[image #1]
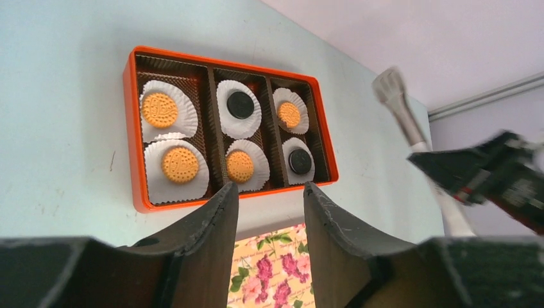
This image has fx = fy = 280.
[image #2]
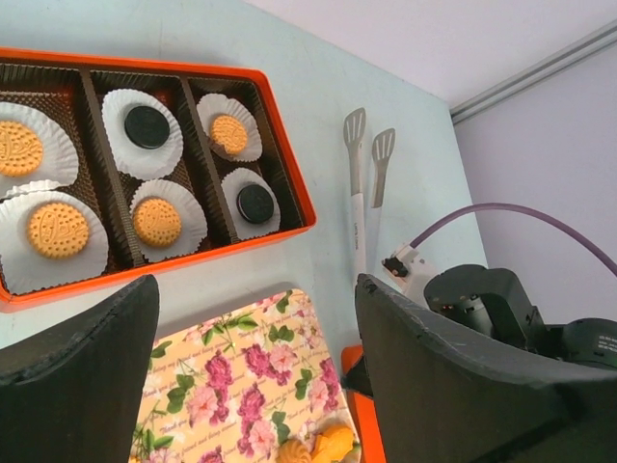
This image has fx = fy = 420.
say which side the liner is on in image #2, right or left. left
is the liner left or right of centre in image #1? left
